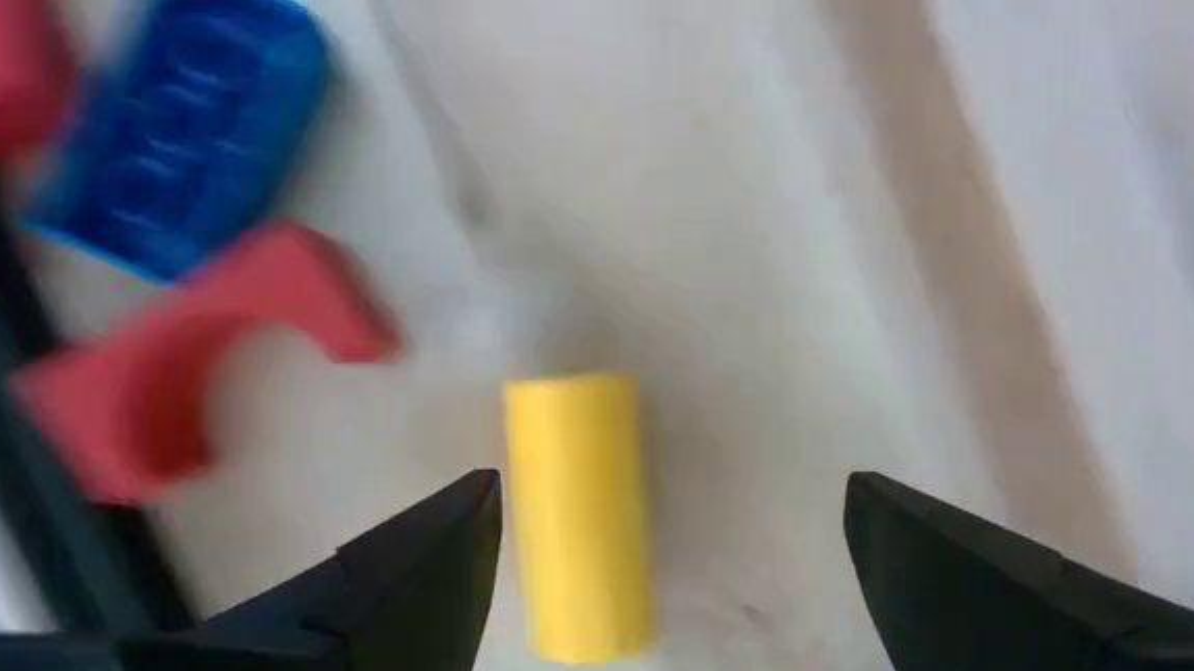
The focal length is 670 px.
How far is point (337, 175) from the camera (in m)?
0.163
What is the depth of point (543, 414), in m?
0.139
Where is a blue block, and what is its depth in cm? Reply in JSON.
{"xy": [187, 131], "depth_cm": 14.1}
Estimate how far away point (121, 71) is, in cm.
13.5
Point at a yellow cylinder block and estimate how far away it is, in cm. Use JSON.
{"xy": [572, 414], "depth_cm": 13.9}
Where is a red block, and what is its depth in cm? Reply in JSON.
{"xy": [115, 391], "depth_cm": 13.3}
